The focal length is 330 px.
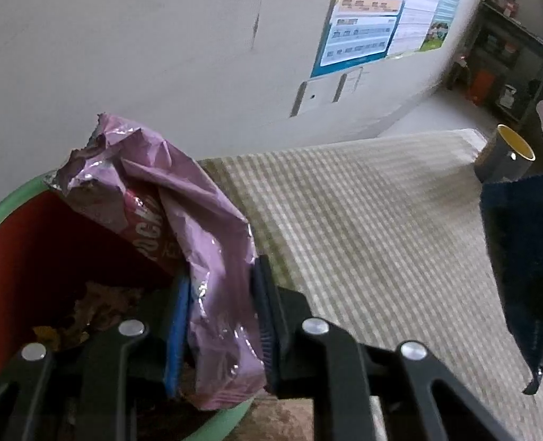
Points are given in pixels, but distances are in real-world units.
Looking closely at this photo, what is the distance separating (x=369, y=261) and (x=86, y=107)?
0.347 meters

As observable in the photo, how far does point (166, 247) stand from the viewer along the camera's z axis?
12.6cm

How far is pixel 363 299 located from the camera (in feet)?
0.894

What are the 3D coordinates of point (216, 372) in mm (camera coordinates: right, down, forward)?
(-17, 53, 103)

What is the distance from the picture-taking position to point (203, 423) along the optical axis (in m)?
0.154

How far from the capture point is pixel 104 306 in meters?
0.329

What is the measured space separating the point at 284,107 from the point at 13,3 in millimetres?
538

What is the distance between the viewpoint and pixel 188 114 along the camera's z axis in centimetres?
45.4

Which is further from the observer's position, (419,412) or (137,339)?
(137,339)

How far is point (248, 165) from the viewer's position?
1.105ft

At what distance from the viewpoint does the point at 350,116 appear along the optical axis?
95.6cm

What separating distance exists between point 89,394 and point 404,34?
1.129 meters

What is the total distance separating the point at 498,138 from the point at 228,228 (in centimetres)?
48.0

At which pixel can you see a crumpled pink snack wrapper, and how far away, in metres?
[171, 211], 0.123 metres

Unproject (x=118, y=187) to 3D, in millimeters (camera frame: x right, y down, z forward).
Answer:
(-59, -12, 116)

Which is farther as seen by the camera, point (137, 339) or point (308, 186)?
point (308, 186)

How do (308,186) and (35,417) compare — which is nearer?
(35,417)

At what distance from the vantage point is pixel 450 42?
4.702 feet
